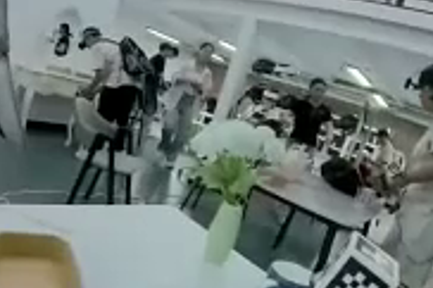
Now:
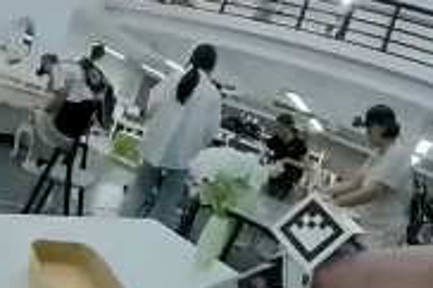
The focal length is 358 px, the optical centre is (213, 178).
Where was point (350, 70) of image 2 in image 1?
[412, 38]
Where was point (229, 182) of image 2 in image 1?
[237, 162]
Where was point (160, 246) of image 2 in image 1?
[167, 236]
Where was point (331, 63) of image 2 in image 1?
[391, 32]
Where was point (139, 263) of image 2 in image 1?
[135, 258]
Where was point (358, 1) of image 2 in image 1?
out of view
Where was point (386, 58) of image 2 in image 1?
out of view
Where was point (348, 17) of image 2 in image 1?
out of view
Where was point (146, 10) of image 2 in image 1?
out of view
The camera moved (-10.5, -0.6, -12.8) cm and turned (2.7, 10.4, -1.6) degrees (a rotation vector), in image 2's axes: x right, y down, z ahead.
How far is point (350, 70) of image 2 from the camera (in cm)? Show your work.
In image 1: (412, 38)
Lens distortion: too large to triangulate
Depth ≈ 403.4 cm
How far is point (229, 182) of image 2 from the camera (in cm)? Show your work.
In image 1: (237, 162)
Lens distortion: small
With the camera's turn undone = (237, 162) rotated by (-2.7, -10.4, 1.6) degrees = (172, 179)
Parallax in x = 172 − 229 = -57 px
Pixels from centre = 172 − 213 = -41 px
Depth = (focal length × move right − pixels from centre × move ahead) ÷ parallax = (358 × (-10.5) − (-41) × (-12.8)) ÷ (-57) = (-3759 − 524.8) ÷ (-57) = -4283.8 ÷ (-57) = 75.2 cm
